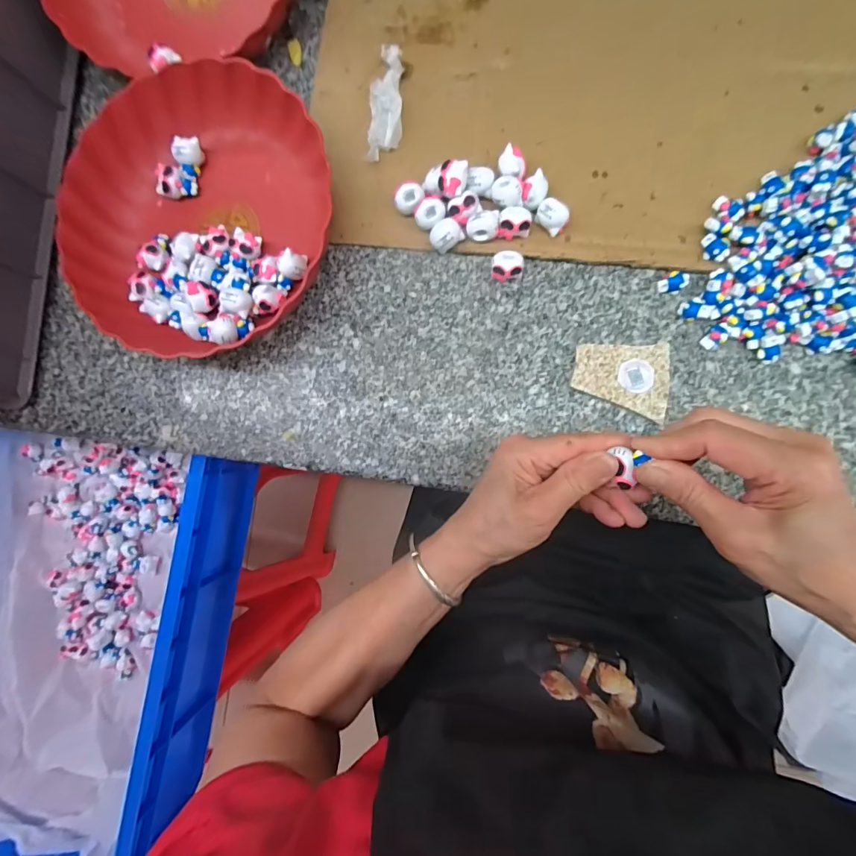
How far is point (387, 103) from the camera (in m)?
0.35
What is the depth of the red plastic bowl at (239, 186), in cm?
36.4
